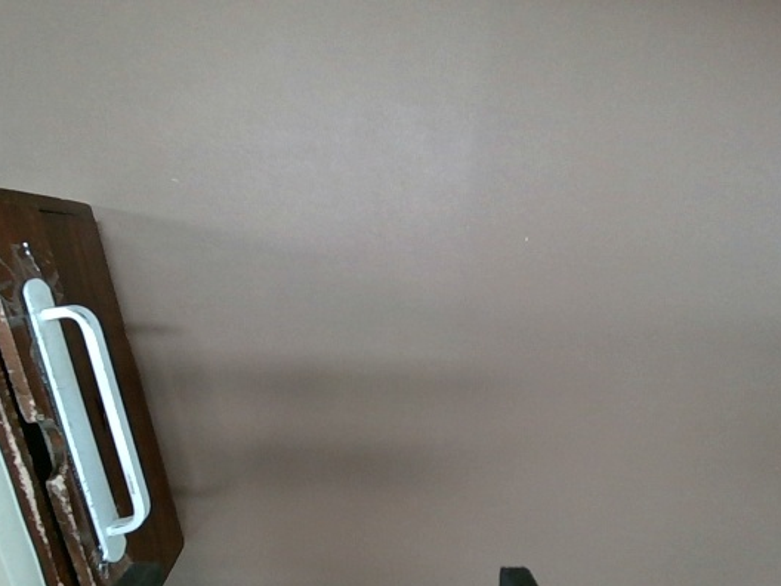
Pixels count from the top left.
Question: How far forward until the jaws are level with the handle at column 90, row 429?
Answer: 26.2 cm from the fingertips.

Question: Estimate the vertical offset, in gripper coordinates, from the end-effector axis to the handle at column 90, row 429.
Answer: Move the gripper 4.1 cm down.

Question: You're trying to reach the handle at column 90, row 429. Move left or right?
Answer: Should be left.

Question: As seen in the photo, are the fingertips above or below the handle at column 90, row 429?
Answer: In the photo, the fingertips are below the handle at column 90, row 429.

